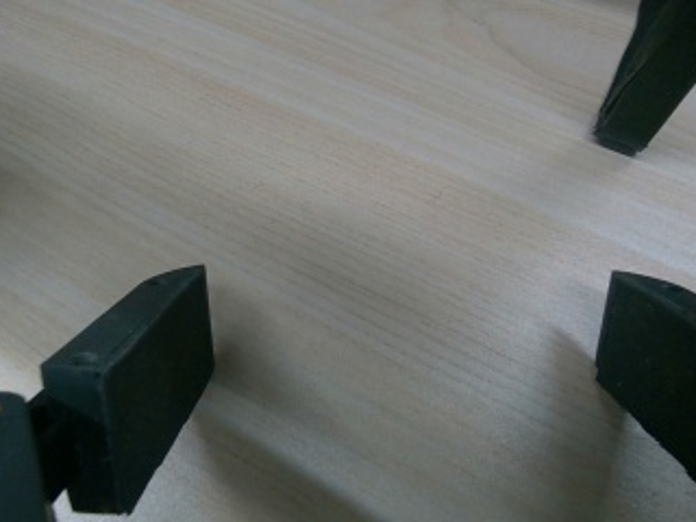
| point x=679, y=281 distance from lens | 14.6 cm |
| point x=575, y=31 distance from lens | 20.5 cm |
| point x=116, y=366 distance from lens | 6.9 cm |
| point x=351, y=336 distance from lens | 14.3 cm |
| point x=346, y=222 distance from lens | 16.2 cm |
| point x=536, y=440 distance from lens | 12.7 cm |
